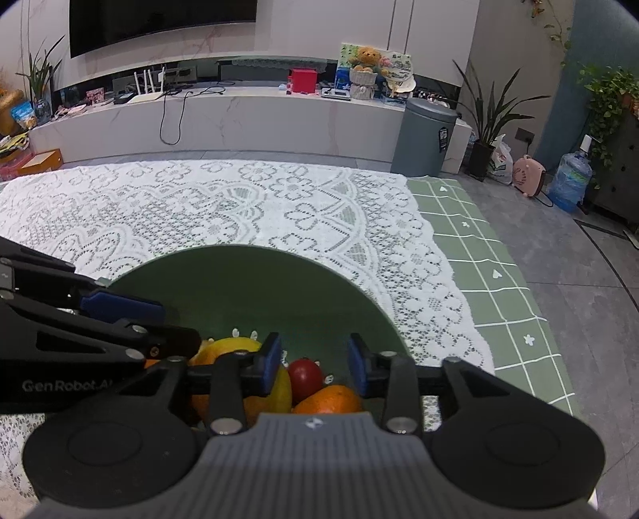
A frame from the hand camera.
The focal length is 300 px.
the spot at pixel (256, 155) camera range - 141.6 cm
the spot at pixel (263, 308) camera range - 20.7 cm
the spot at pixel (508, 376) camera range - 22.1 cm
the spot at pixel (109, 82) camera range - 129.5 cm
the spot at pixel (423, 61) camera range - 130.3 cm
